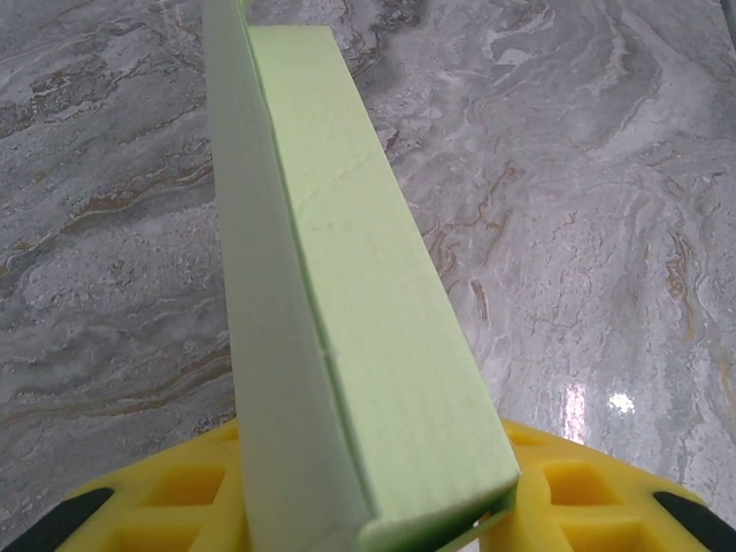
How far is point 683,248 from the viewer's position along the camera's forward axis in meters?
0.27

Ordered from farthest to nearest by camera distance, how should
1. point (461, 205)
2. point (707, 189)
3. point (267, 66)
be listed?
point (707, 189)
point (461, 205)
point (267, 66)

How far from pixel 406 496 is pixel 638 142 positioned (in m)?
0.35

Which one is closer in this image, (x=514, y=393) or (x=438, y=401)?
(x=438, y=401)

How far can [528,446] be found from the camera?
0.242 feet

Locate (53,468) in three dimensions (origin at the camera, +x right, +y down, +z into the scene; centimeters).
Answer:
(-12.5, 7.5, 17.3)

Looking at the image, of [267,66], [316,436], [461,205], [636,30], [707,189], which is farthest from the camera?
[636,30]

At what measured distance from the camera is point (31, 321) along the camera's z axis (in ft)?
0.67

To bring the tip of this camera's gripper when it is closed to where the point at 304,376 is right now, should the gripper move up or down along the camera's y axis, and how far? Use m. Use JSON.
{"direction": "up", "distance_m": 0.020}

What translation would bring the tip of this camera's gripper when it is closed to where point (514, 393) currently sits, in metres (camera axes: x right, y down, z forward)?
(0.065, 0.020, 0.119)

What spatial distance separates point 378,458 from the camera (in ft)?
0.20

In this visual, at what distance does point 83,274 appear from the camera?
0.718 feet

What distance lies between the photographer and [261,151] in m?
0.10

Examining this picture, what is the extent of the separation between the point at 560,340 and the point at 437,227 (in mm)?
90

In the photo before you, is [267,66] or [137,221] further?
[137,221]

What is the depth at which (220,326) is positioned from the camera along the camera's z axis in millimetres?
213

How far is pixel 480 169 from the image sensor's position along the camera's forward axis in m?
0.29

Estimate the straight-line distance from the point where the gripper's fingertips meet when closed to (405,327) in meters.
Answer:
0.03

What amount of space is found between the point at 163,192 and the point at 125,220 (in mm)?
26

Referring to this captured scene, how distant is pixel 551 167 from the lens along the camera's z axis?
0.985 ft

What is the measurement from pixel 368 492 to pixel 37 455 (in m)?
0.18

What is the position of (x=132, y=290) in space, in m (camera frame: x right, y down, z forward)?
(-0.117, 0.007, 0.217)

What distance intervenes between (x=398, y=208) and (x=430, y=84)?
0.28m

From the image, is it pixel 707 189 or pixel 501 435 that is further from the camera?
pixel 707 189

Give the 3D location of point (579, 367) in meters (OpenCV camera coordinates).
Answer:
(0.102, 0.045, 0.223)

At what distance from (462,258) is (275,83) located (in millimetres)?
162

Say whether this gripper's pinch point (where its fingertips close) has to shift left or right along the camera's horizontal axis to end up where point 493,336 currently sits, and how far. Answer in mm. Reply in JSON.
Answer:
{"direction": "right", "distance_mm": 59}
